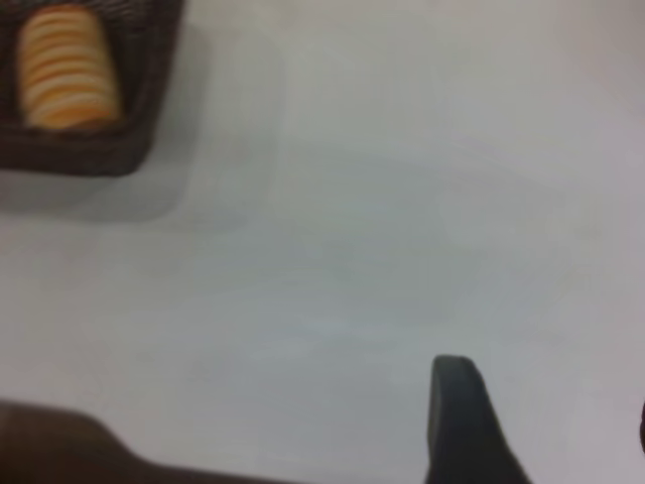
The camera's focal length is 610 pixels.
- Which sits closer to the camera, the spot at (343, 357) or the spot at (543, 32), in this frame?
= spot at (343, 357)
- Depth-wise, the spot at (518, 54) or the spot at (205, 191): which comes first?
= spot at (205, 191)
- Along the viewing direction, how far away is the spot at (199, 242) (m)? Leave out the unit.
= 0.455
